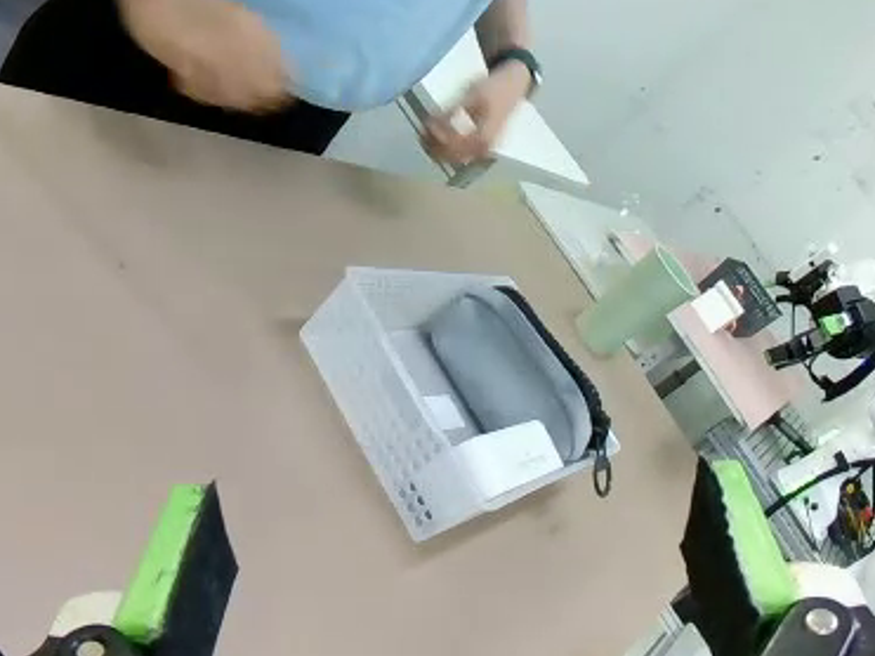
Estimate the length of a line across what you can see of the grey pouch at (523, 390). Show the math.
Real size ≈ 23.9 cm
Endpoints: (452, 302), (604, 491)
Size in the image = √((604 − 452)² + (491 − 302)²) = 243 px
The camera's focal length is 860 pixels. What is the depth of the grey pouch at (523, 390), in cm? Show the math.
Distance from the camera = focal length × real size ÷ size in the image = 860 × 23.9 ÷ 243 = 84.6 cm
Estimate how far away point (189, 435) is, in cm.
51.9
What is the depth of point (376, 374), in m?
0.63
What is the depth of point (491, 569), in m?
0.65
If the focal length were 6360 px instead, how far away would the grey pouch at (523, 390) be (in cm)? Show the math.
Distance from the camera = focal length × real size ÷ size in the image = 6360 × 23.9 ÷ 243 = 625.5 cm
